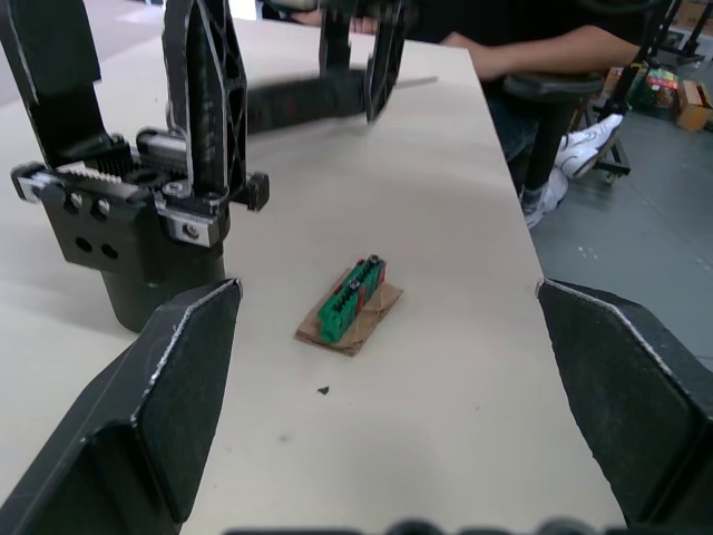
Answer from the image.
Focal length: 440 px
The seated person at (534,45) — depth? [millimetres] 819
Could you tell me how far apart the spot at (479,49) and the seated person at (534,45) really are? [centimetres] 10.1
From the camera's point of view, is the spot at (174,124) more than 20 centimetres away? nope
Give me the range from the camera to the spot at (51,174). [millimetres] 150
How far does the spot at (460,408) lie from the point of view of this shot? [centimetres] 16.5
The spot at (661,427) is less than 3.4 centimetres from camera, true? nope
